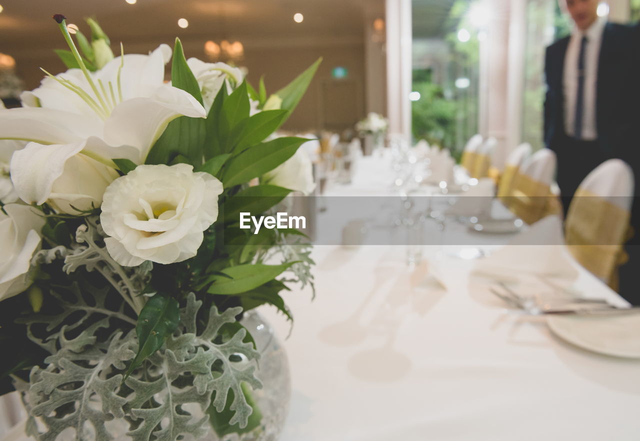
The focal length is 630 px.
The camera's distance to the folded napkin at x=532, y=254 comes out to 1.55 meters.
Of the two, the chair with white cover at x=601, y=219 and the spot at pixel x=557, y=268, the farther is the chair with white cover at x=601, y=219.
A string stretched from the folded napkin at x=532, y=254 to the spot at pixel x=381, y=377 would measure 0.61 meters.
The spot at pixel x=125, y=349 appears at a camera distance of 0.86 meters.
